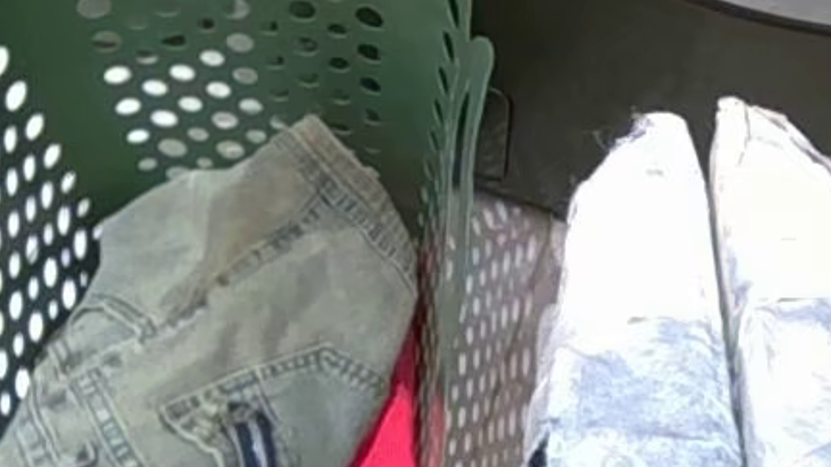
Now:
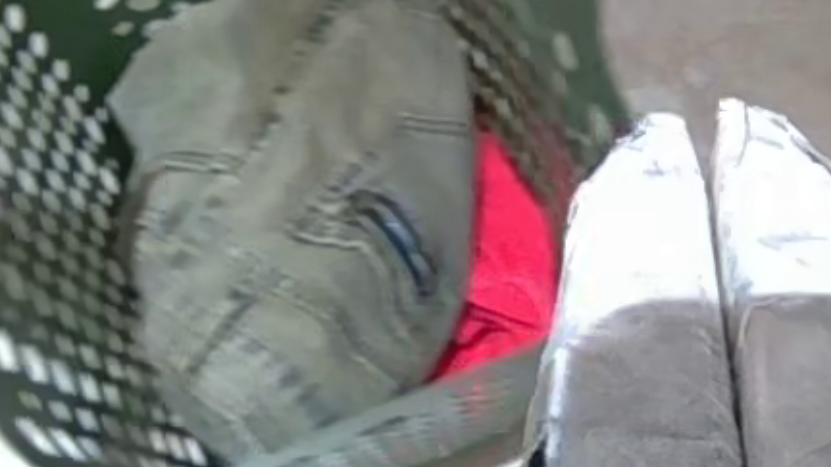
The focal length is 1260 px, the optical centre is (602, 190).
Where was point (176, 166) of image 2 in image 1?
[106, 311]
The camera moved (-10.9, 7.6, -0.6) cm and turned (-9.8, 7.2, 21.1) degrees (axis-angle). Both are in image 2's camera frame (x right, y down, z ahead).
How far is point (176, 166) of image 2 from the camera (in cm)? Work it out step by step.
Match in image 1: (106, 311)
Lens distortion: small
Without the rotation = (106, 311) rotated by (9.8, -7.2, -21.1) degrees = (-33, 308)
Shift in x = -33 - 176 = -209 px
Pixels from centre = -33 - 602 = -635 px
Depth = (focal length * move right - pixels from centre * move ahead) / shift = (1260 * (-10.9) - (-635) * (-0.6)) / (-209) = (-13734 - 381) / (-209) = -14115 / (-209) = 67.5 cm
